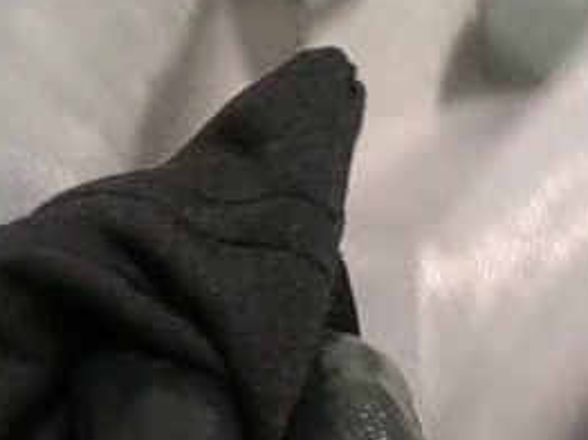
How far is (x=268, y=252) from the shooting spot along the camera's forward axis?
0.270ft

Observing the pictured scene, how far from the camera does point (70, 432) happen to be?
0.270ft

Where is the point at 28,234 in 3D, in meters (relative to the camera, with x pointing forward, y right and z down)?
(0.087, -0.026, 0.001)

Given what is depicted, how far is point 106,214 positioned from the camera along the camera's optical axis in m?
0.085

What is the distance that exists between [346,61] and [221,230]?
0.042 metres

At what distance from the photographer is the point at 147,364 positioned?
74 mm

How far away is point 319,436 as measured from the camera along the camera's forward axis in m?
0.069

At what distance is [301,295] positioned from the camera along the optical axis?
7.9cm

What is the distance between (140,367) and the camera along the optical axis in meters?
0.074

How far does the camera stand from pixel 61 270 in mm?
81

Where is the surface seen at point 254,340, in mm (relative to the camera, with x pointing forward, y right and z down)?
(74, -3, 10)

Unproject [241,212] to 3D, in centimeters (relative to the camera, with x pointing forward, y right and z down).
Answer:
(8.6, -0.5, -0.1)

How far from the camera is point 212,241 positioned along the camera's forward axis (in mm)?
81
